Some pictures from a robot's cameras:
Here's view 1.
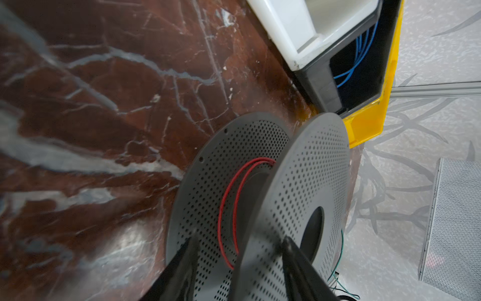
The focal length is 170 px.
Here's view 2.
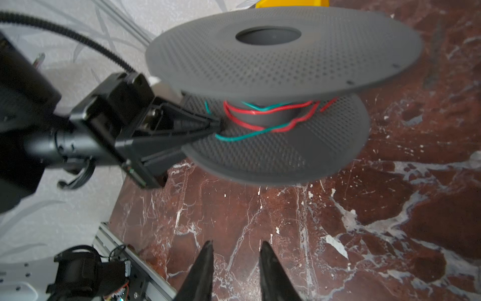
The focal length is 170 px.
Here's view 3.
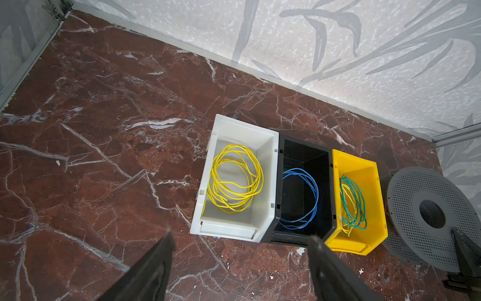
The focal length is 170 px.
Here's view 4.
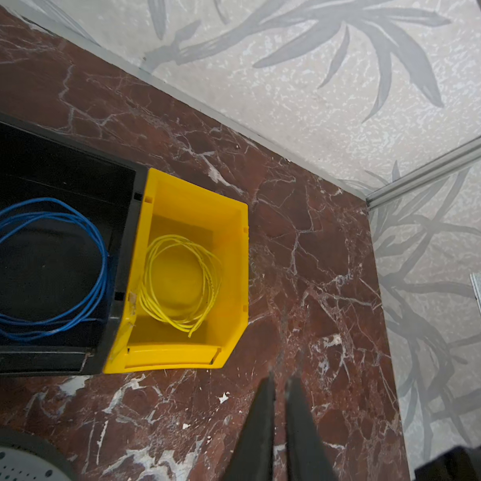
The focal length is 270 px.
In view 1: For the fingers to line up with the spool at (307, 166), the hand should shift four centimetres right.
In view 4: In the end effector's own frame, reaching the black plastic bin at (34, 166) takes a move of twenty-two centimetres left, three centimetres up and nineteen centimetres forward.
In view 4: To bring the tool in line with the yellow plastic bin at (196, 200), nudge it left.
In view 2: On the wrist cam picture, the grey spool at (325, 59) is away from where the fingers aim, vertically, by nine centimetres up.
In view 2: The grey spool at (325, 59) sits ten centimetres from the camera.
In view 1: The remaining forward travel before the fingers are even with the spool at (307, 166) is three centimetres.
